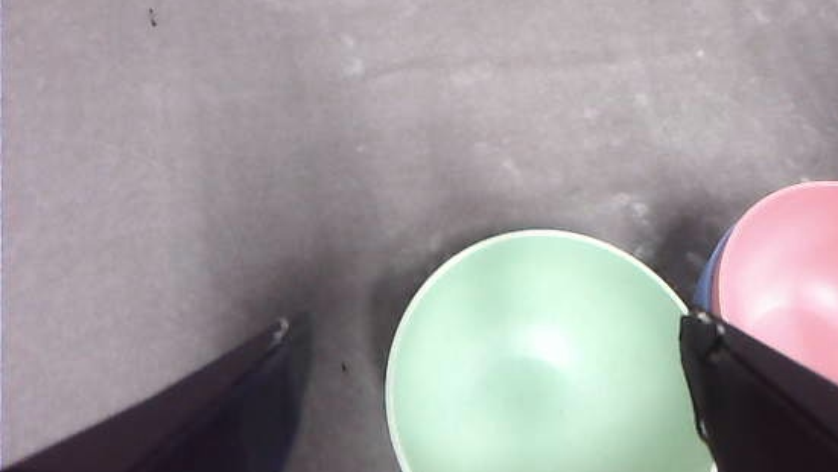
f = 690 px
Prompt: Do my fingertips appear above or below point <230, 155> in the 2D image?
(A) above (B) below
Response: (B)

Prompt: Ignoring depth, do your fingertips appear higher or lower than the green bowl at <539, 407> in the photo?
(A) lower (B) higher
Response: (B)

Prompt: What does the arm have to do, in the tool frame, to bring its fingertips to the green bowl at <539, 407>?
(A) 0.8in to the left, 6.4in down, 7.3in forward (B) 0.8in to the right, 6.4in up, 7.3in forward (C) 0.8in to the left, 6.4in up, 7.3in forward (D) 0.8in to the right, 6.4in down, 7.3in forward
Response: (D)

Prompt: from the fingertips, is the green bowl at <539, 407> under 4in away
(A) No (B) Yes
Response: (A)

